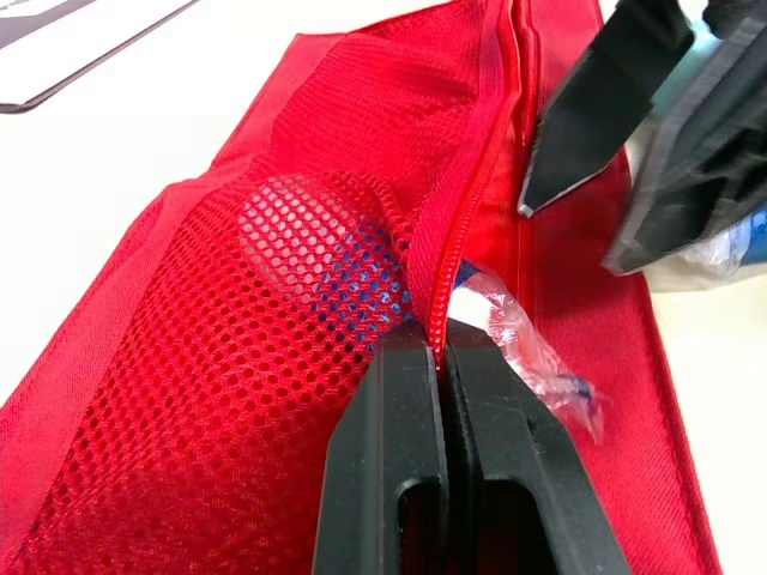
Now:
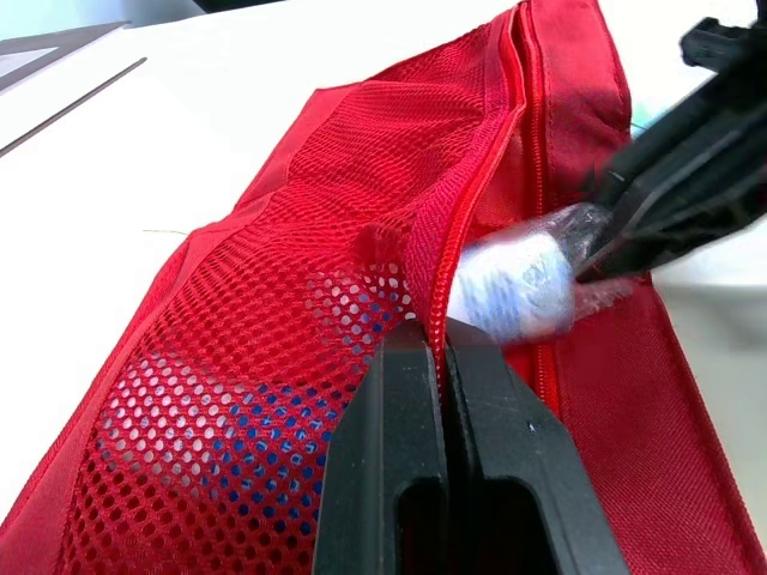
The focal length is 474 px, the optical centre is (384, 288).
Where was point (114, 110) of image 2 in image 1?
[193, 25]
